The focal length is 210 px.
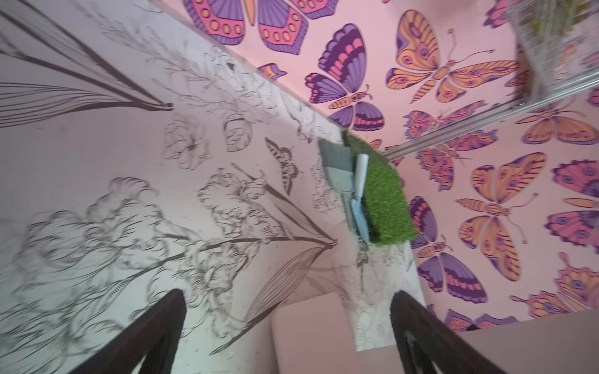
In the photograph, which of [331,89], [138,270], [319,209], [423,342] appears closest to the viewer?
[423,342]

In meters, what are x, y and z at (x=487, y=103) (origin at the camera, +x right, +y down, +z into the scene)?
(0.576, -0.219, 0.612)

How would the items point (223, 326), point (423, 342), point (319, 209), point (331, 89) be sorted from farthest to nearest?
1. point (331, 89)
2. point (319, 209)
3. point (223, 326)
4. point (423, 342)

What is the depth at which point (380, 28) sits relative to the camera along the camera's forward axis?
0.368 meters

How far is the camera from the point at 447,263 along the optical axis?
0.674 m

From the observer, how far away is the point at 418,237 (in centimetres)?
74.6

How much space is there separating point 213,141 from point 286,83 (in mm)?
254

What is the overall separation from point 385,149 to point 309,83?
1.600 ft

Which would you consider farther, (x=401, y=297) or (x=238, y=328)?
(x=238, y=328)

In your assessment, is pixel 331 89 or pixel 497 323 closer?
pixel 331 89

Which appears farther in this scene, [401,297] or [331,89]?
[331,89]

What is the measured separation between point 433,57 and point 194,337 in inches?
23.70

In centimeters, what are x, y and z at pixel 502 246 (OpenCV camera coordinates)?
(60.3, 16.8, 59.5)

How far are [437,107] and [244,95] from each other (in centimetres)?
57.6

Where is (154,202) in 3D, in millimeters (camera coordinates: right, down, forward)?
(-133, 18, 206)

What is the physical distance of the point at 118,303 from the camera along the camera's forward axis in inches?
6.64

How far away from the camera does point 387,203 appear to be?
60.0 cm

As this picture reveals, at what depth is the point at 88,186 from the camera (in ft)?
0.574

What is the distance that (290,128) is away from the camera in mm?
401

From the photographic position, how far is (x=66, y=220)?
161 mm

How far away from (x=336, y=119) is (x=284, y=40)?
0.277 meters

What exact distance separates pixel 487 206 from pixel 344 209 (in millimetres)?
504

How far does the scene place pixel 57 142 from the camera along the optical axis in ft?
0.554
